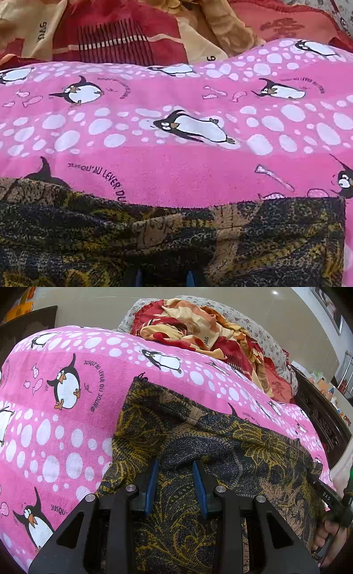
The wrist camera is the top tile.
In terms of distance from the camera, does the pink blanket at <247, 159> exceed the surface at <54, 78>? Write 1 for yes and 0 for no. 0
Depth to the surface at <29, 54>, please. 48.1 cm.
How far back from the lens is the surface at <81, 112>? I'd estimate 20.9 cm.
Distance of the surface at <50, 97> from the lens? Estimated at 23.5 cm.
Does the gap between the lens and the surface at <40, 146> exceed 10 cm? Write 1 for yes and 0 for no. 1
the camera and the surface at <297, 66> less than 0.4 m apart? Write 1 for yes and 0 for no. 1
